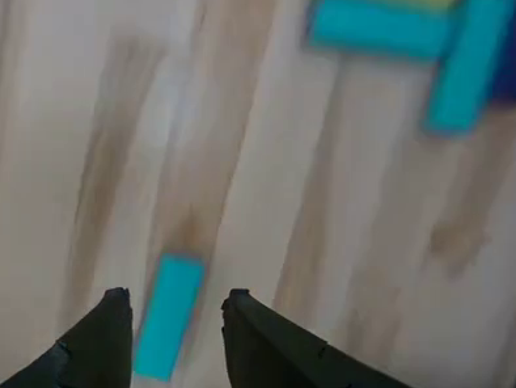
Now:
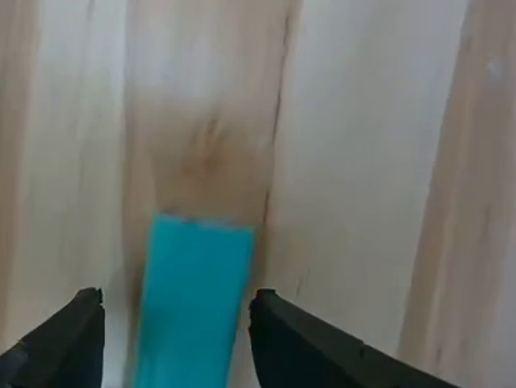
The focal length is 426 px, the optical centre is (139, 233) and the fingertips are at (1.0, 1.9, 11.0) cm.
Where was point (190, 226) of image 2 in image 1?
[176, 261]
